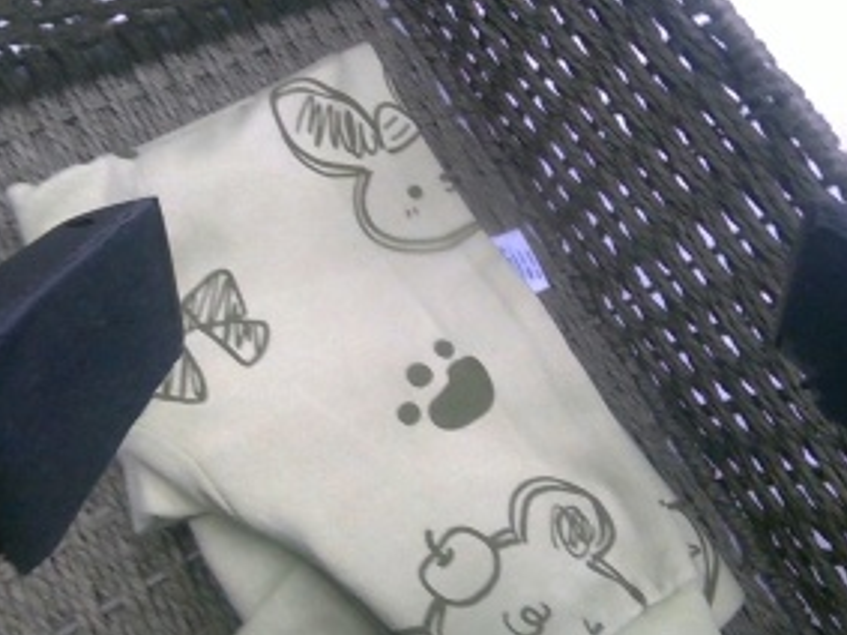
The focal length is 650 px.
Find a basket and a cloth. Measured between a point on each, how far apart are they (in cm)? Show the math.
Basket: at (13, 49), depth ≈ 23.0 cm
Cloth: at (378, 420), depth ≈ 18.7 cm
Gap across the image ≈ 18.2 cm
Depth gap = 23.0 - 18.7 = 4.3 cm
Straight-line distance = √(gap across the image² + depth gap²) = √(18.2² + 4.3²) = 18.7 cm
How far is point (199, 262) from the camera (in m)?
0.195
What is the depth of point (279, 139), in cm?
21.7
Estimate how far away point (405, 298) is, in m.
0.206
